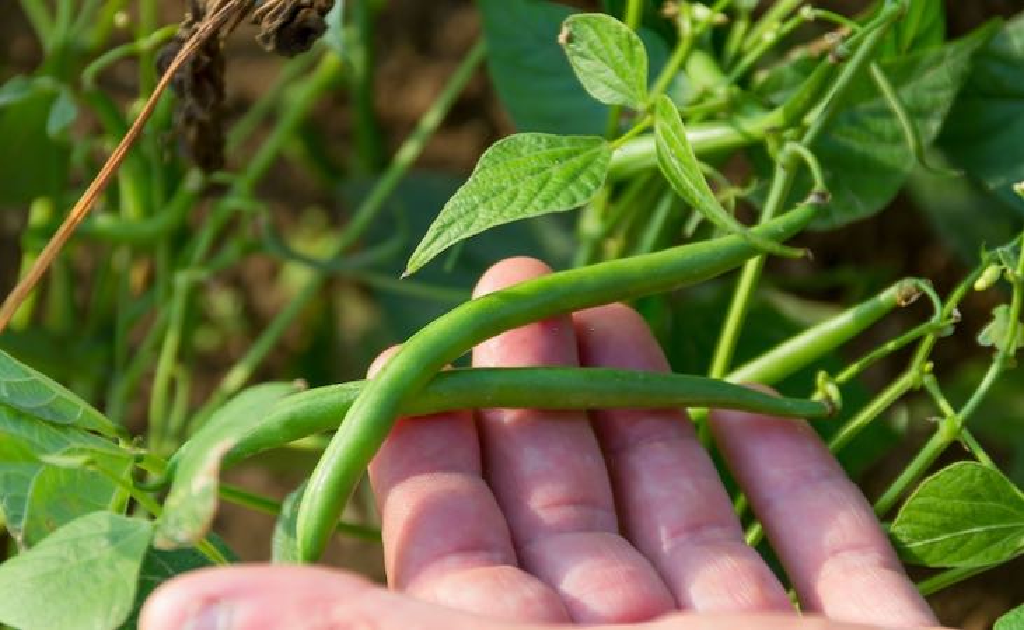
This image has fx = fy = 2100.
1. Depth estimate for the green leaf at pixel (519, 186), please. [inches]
15.4
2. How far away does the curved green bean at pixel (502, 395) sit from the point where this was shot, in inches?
16.0
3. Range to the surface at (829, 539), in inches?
16.7
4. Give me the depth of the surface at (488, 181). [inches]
15.3
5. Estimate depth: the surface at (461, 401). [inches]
15.9
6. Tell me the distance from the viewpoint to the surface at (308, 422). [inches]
15.6
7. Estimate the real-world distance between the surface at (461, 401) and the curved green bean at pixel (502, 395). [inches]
0.3
